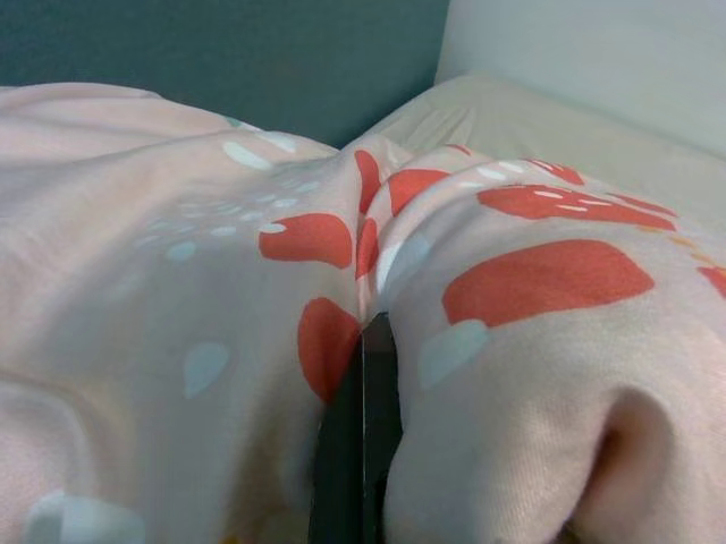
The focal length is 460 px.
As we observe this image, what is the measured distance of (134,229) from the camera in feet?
0.412

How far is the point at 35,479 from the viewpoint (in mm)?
74

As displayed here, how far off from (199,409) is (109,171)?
0.090 m

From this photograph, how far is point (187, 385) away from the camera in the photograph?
81 millimetres

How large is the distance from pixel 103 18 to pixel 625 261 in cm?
36.0

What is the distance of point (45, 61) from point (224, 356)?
0.312 m

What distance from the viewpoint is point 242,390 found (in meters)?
0.075

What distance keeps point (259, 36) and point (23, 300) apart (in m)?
0.381

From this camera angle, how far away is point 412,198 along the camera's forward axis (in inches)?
4.84

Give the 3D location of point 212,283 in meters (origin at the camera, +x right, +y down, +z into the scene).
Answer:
(-0.032, 0.004, 0.099)

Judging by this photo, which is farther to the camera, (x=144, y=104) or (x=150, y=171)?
(x=144, y=104)

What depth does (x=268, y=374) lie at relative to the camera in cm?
7.7

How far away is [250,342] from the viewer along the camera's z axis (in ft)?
0.270

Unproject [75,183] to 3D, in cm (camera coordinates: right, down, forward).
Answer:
(-7.9, -2.3, 12.6)

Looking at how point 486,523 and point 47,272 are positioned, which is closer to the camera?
point 486,523

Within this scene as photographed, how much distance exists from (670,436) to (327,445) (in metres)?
0.045

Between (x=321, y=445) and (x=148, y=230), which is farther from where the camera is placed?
(x=148, y=230)

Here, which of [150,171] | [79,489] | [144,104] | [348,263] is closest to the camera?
[79,489]

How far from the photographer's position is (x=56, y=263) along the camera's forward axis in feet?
0.366

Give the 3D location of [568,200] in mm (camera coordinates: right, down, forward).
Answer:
(45, -15, 101)

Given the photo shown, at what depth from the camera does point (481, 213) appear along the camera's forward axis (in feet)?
0.328

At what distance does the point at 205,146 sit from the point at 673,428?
0.509 ft

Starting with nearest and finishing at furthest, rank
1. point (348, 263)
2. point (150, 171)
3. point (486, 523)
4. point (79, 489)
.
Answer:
point (486, 523)
point (79, 489)
point (348, 263)
point (150, 171)
